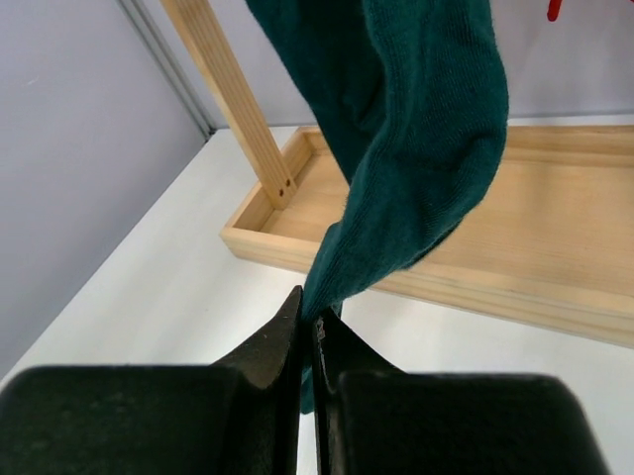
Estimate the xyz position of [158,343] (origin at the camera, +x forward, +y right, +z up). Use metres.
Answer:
(0.493, -0.201, -0.132)

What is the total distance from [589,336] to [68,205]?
2.486ft

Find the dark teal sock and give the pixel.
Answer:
[416,119]

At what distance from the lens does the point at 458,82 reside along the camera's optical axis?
106 millimetres

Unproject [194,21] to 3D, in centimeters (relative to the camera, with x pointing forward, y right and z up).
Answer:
(40.0, -12.7, 22.9)

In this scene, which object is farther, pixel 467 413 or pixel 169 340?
pixel 169 340

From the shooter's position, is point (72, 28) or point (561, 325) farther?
point (72, 28)

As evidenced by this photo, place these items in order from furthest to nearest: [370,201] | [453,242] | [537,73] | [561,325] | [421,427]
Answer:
[537,73], [453,242], [561,325], [370,201], [421,427]

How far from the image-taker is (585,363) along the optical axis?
1.050 ft

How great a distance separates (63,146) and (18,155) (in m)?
0.070

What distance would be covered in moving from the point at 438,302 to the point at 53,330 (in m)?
0.560

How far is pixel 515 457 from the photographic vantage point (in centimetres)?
2.9

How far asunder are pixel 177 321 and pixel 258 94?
47.7 cm

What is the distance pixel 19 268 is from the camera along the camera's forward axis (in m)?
0.613

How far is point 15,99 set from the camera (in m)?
0.581

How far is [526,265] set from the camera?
392 millimetres

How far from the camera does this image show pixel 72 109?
2.134 feet

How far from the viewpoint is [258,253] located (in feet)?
1.671
